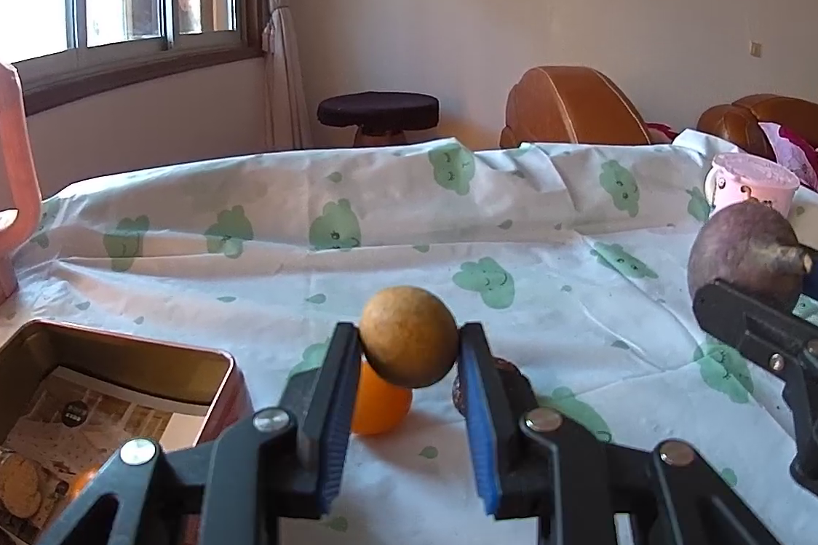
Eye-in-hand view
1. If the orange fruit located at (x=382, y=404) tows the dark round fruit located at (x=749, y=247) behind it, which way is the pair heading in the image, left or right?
left
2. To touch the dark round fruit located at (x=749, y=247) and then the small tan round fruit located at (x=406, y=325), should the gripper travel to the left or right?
left
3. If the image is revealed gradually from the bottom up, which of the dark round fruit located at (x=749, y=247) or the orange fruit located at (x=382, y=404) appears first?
the orange fruit
